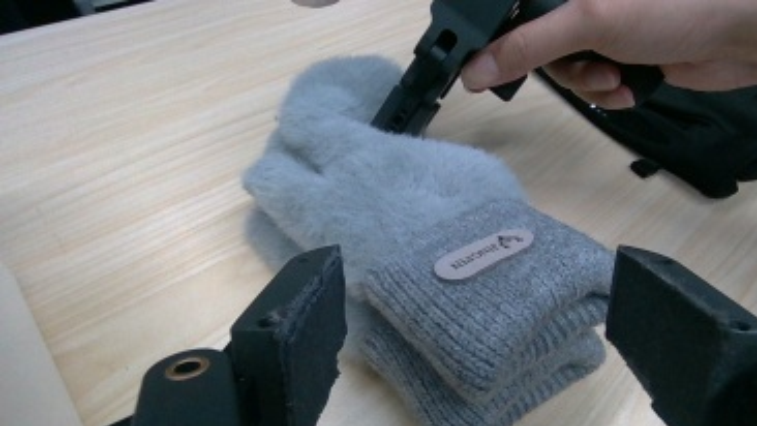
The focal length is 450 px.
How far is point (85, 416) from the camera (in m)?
0.18
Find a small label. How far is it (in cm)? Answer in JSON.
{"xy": [466, 261], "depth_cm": 15.7}
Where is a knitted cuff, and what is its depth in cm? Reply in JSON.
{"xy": [485, 284], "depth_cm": 15.2}
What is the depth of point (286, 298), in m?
0.08
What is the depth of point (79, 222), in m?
0.24
